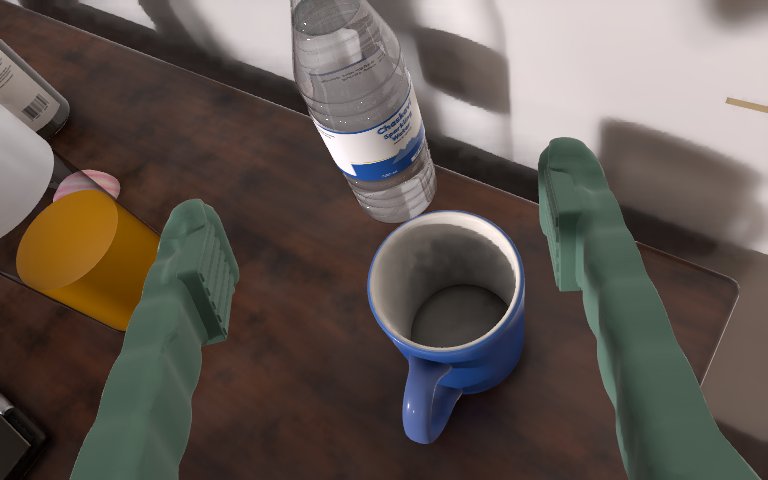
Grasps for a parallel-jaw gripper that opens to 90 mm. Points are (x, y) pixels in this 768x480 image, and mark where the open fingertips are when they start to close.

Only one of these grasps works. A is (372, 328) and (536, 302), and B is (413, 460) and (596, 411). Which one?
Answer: A

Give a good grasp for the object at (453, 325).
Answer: [[377, 346], [539, 300]]

